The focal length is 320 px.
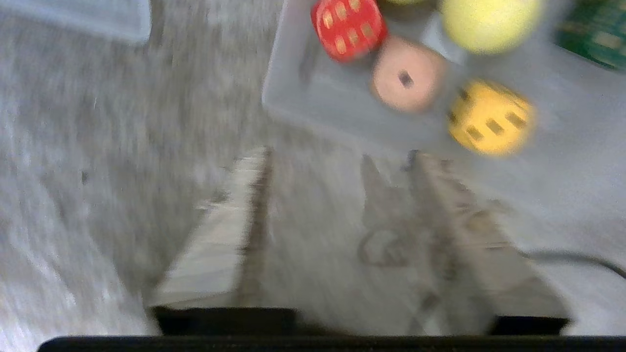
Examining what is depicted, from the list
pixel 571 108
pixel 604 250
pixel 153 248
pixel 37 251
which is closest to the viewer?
pixel 571 108

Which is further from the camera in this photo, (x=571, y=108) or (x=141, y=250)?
(x=141, y=250)

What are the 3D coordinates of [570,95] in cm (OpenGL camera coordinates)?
(22.4, 7.3, -27.0)

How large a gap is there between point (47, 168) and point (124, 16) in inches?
10.85

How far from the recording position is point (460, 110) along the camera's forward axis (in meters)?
0.266

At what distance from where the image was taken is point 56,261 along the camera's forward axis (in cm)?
55.5

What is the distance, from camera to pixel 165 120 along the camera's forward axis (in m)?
0.367

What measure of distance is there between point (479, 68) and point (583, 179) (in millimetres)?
157

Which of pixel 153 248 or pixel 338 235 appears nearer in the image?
pixel 338 235

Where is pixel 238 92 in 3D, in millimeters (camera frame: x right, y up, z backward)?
(-80, 91, -332)

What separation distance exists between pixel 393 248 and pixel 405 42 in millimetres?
246

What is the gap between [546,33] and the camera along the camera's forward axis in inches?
9.94

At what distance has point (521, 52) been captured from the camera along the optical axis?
26.2 cm

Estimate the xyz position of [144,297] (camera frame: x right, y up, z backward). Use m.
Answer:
(-0.296, -0.209, -0.546)

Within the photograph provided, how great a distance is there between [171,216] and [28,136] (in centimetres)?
22.0

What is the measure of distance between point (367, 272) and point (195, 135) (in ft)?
0.919

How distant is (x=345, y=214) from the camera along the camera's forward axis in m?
0.381

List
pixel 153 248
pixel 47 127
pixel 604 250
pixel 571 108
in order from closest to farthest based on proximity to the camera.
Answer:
1. pixel 571 108
2. pixel 604 250
3. pixel 47 127
4. pixel 153 248

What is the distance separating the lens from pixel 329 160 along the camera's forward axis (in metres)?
0.350

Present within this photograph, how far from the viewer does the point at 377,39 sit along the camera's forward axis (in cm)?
23.6

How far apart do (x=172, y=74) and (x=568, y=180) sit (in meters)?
0.422

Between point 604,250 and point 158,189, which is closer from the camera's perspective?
point 604,250

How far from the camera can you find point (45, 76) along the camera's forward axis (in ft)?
1.219
